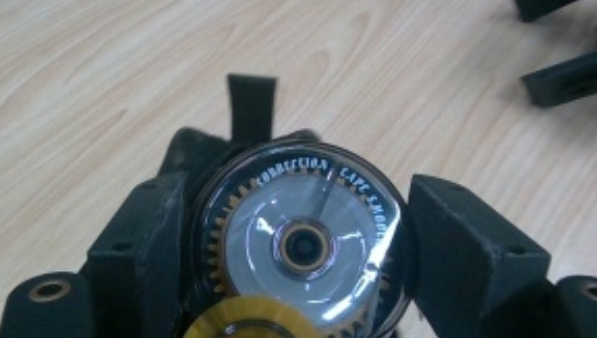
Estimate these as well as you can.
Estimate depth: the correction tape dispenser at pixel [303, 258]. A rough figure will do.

4 inches

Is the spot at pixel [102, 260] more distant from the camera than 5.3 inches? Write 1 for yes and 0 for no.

0

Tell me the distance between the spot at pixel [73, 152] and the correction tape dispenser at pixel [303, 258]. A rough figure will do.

8 inches

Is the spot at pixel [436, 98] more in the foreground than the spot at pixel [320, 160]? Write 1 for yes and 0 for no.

0

